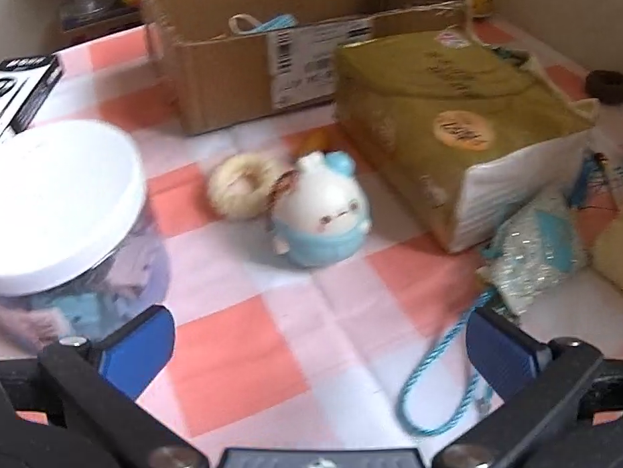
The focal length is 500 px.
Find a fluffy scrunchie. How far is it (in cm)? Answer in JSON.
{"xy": [243, 184], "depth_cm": 28.1}
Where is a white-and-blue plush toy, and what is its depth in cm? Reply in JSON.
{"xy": [323, 213], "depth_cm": 22.2}
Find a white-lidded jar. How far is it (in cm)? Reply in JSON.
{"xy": [52, 206], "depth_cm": 18.3}
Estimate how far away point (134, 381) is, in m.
0.113
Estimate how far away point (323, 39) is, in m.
0.318
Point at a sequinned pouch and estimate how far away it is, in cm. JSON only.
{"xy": [540, 253], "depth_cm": 22.3}
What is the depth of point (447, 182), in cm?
23.2
